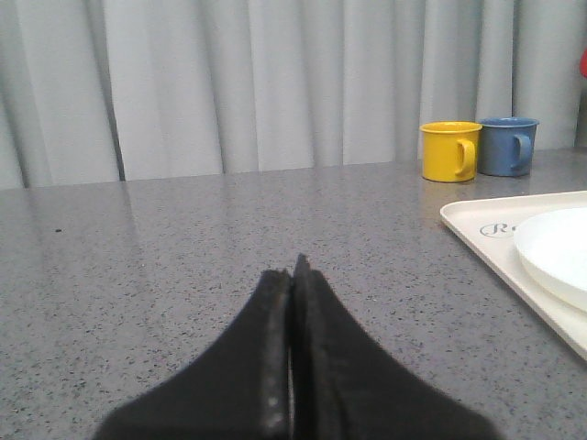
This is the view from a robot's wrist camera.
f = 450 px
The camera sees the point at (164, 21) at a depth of 64.7 cm.
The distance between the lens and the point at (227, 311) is 32.1 cm.
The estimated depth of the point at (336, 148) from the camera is 73.3 cm.
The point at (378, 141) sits 72.6 cm from the camera.
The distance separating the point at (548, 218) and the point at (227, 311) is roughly 28.5 cm.
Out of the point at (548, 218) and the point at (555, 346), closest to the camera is the point at (555, 346).
